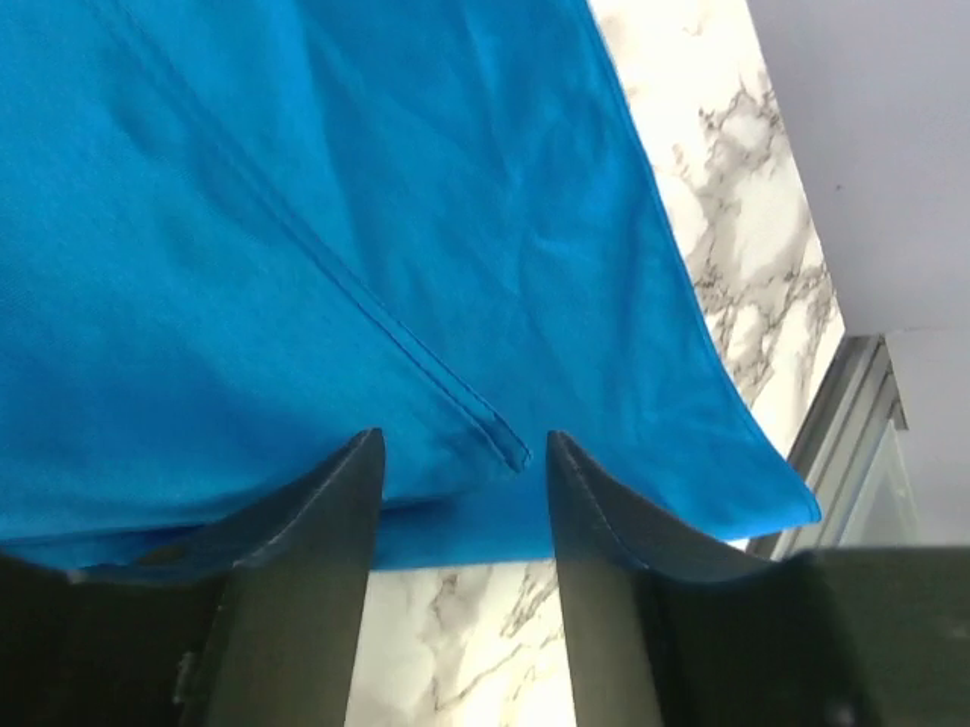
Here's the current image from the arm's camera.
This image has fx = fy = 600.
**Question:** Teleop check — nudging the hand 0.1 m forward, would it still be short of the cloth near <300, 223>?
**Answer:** no

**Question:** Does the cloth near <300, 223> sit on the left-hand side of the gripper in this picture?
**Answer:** yes

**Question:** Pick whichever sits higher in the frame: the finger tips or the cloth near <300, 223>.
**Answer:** the cloth near <300, 223>

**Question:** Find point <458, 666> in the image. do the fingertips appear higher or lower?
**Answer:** higher

